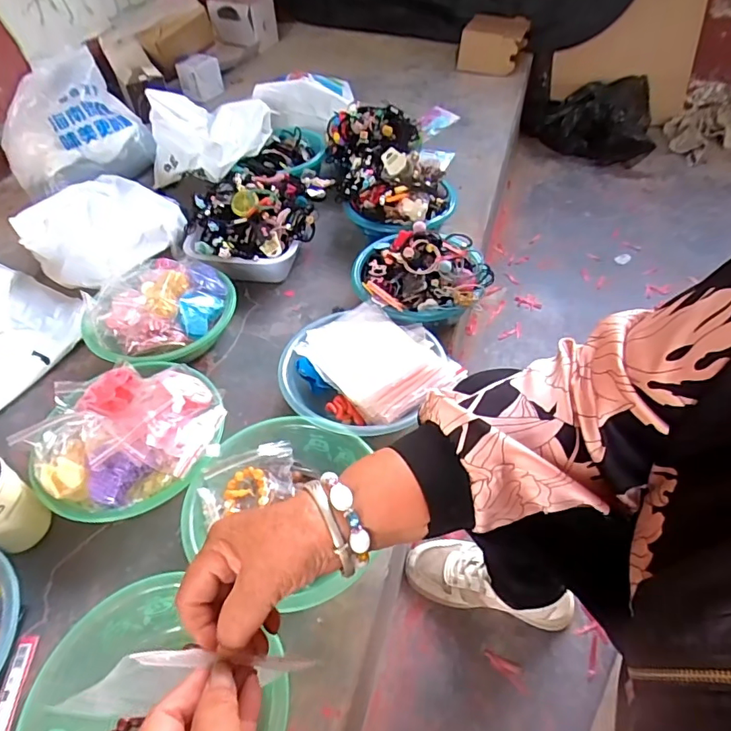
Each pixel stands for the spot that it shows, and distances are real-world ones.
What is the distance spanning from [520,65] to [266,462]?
1.545 metres

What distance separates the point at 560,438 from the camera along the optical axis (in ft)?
1.085

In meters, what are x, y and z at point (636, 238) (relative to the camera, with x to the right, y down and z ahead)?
(0.717, -0.337, 1.310)

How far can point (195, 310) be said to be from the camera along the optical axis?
0.781 meters

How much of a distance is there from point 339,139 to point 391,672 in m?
1.038

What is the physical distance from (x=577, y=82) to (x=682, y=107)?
41.8 centimetres

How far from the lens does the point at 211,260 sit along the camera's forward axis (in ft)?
2.942

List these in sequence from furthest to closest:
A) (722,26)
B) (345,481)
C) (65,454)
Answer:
(722,26) → (65,454) → (345,481)

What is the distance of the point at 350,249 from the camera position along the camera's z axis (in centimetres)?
102.1

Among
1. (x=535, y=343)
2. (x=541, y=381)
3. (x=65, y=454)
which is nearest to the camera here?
(x=541, y=381)

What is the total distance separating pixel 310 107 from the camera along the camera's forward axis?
1.274 m

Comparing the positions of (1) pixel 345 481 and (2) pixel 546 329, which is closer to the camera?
(1) pixel 345 481

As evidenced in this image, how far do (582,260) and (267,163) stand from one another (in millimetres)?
812

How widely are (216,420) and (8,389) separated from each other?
386 mm

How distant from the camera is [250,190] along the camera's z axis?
0.931 metres

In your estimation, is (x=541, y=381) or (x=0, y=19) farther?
(x=0, y=19)

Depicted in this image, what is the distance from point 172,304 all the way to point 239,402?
18.4 centimetres

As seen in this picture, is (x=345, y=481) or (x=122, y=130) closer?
(x=345, y=481)

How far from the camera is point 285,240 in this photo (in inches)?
35.96

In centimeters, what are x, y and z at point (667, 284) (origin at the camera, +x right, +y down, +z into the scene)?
(73.2, -19.7, 119.9)

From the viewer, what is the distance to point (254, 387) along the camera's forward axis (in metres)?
0.805

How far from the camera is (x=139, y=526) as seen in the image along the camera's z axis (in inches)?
25.23

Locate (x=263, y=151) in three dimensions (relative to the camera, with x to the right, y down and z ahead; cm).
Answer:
(-23.4, -48.9, 114.2)
